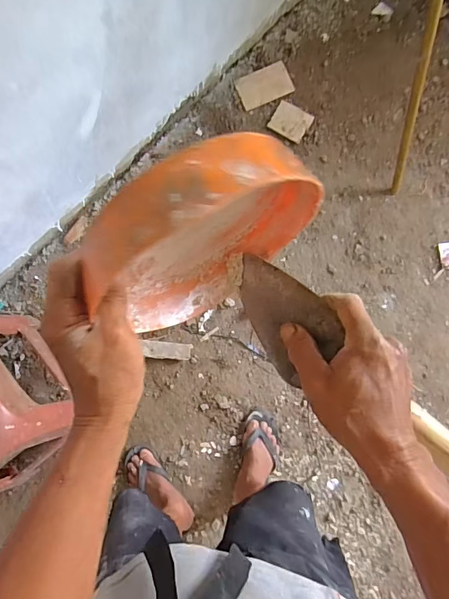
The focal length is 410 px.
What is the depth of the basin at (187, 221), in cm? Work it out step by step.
Endpoints: (88, 316), (287, 147)
Physical size: about 21.3 cm
Size in the image = sqrt((287 - 88)^2 + (316 - 147)^2) = 261 px
Distance = focal length * physical size / size in the image = 410 * 21.3 / 261 = 33.5 cm
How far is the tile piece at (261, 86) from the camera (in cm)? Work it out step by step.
Endpoints: (238, 97), (289, 75)
Physical size: about 20.0 cm
Size in the image = sqrt((289 - 238)^2 + (97 - 75)^2) = 56 px
Distance = focal length * physical size / size in the image = 410 * 20.0 / 56 = 146.4 cm
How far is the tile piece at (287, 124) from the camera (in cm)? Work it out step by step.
Endpoints: (274, 111), (307, 131)
Physical size: about 13.9 cm
Size in the image = sqrt((307 - 274)^2 + (131 - 111)^2) = 39 px
Distance = focal length * physical size / size in the image = 410 * 13.9 / 39 = 146.1 cm
